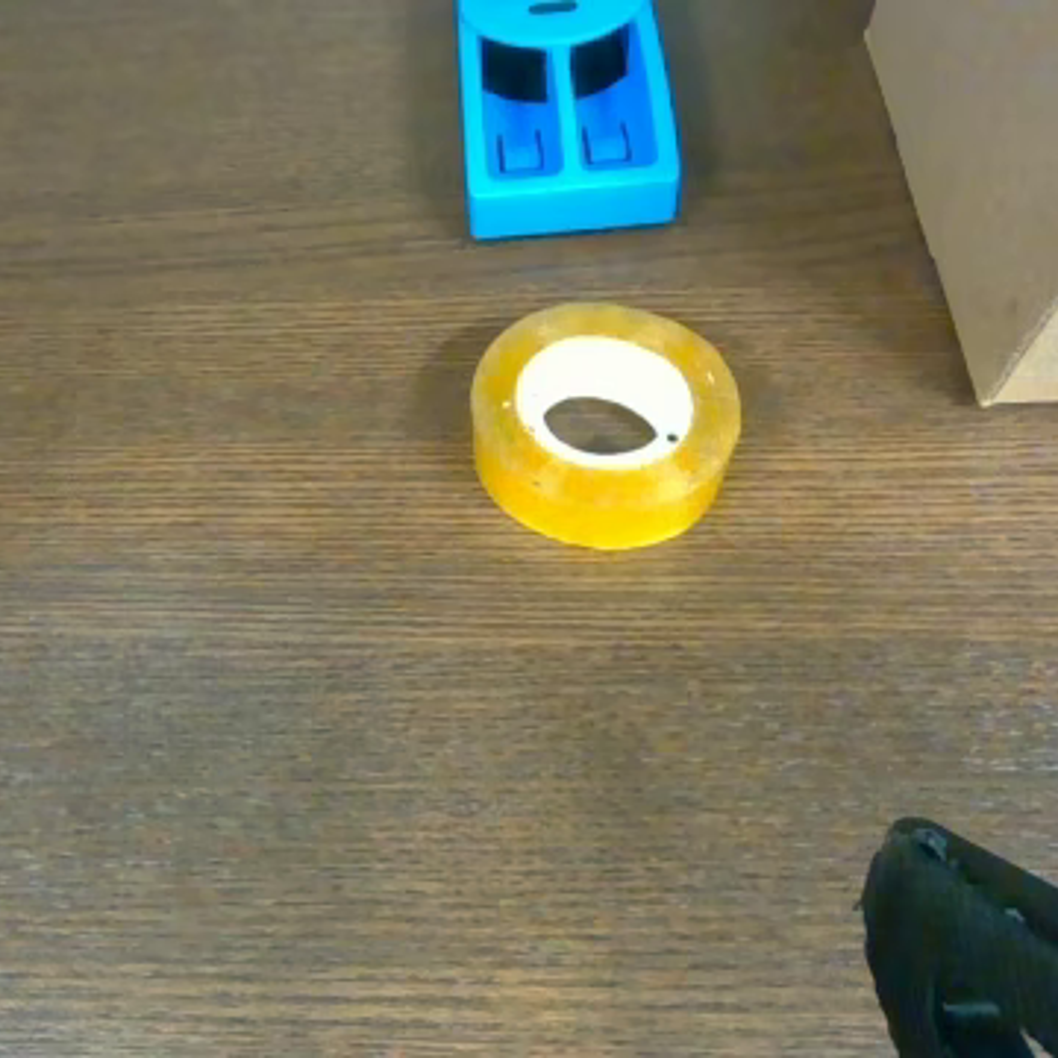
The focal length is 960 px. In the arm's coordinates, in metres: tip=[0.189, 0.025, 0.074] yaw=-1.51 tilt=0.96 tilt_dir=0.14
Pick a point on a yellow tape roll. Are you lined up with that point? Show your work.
Yellow tape roll: at (612, 354)
Where the gripper would land if lowered vertically: (457, 952)
Gap right in the image ≈ 0.038 m
Gap up in the image ≈ 0.120 m
Image right, in the arm's axes = (cos(yaw), sin(yaw)) = (cos(-1.51), sin(-1.51)) = (0.061, -0.998)
Image up, in the arm's axes = (-sin(yaw), cos(yaw)) = (0.998, 0.061)
Move = gap right × image right + gap up × image up = 0.038 × (0.061, -0.998) + 0.120 × (0.998, 0.061) = (0.122, -0.031) m
Goal = tip + move = (0.189, 0.025) + (0.122, -0.031) = (0.311, -0.006) m
Distance to move = √(0.122² + (-0.031)²) = 0.126 m
Lined up (within 0.02 m)? 0.126 ≥ 0.02, so no
